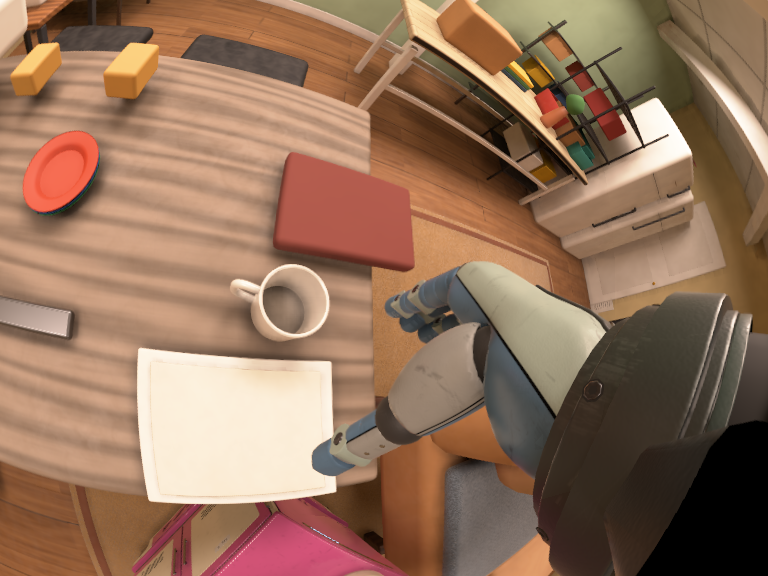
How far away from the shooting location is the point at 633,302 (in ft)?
9.214

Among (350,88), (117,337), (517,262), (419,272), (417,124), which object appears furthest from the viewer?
(517,262)

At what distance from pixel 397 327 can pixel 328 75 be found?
1759 millimetres

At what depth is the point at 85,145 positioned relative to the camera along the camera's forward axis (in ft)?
0.811

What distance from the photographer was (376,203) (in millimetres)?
524

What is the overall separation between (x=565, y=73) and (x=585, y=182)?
1.436 m

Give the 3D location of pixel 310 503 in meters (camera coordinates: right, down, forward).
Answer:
(-0.274, 0.802, 0.869)

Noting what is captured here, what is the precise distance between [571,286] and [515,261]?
136.9 centimetres

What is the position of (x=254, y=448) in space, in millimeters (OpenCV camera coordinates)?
(-172, 213, 324)

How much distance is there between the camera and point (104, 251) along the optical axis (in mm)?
279

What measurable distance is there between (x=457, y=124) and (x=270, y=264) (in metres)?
1.778

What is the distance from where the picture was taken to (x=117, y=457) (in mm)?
226

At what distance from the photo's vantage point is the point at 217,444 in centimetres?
29.9

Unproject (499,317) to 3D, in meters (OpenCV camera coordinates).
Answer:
(0.030, 0.008, 0.073)

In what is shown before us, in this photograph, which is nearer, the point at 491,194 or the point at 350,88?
the point at 350,88

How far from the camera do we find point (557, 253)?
2969 millimetres

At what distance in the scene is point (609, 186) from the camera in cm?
202.4

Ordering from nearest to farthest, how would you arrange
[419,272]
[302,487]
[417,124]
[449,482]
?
[302,487]
[449,482]
[419,272]
[417,124]

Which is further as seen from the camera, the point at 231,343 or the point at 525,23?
the point at 525,23

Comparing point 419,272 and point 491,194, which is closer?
point 419,272

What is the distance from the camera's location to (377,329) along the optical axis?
1391mm

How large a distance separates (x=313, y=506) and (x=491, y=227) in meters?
2.187

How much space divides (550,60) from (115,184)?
3570 mm
